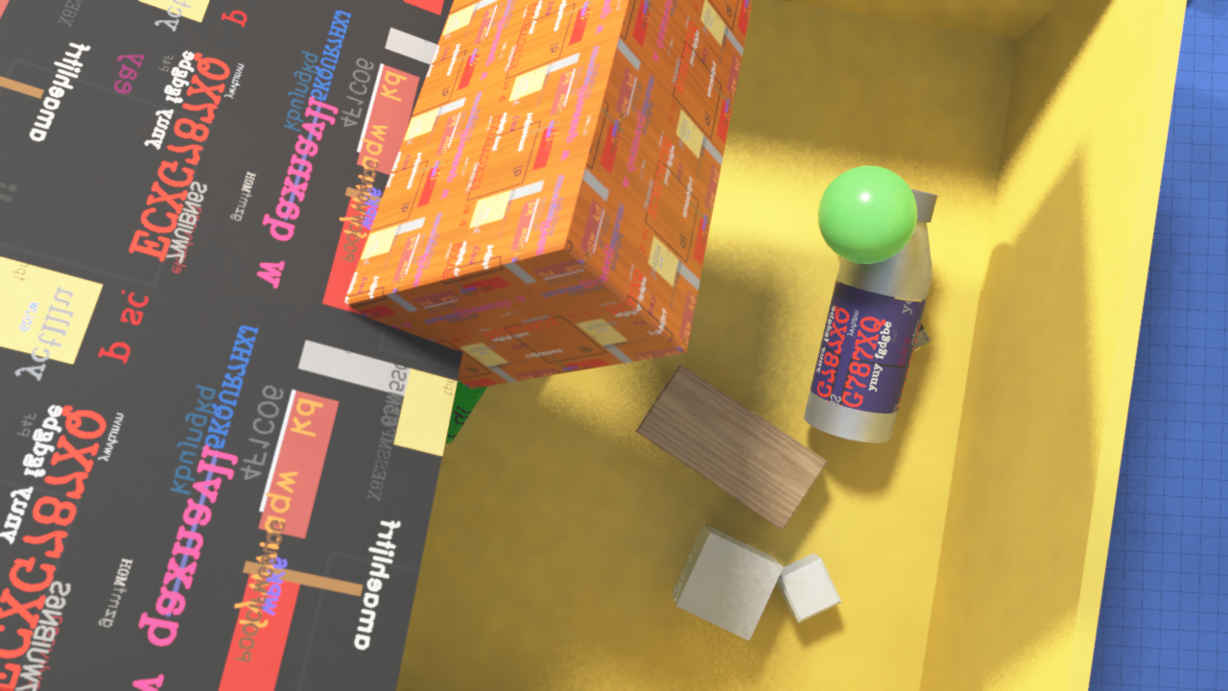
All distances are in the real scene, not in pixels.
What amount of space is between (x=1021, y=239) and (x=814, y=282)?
10.4cm

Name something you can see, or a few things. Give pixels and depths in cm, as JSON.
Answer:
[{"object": "block", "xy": [731, 446], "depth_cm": 53.3}, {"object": "bottle", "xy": [871, 338], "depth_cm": 51.0}]

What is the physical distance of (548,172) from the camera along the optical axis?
1.082 feet

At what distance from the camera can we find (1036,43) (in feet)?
1.783

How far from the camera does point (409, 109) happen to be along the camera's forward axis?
1.337 feet

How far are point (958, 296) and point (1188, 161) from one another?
14.2cm

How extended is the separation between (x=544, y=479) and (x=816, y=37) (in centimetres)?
27.2

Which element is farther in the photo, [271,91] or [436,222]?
[271,91]

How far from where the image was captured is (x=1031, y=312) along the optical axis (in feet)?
1.600

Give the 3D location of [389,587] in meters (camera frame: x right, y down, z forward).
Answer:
(-0.070, 0.075, 0.339)

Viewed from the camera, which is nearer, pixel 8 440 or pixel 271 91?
pixel 8 440

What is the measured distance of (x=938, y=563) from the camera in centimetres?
55.9

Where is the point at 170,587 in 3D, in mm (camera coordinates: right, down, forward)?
(-128, 70, 314)

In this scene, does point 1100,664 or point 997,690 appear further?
point 1100,664

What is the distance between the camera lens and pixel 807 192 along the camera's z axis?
0.570 m

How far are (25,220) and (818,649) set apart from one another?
1.343 feet

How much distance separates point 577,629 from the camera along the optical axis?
558 millimetres

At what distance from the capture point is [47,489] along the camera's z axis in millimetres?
311
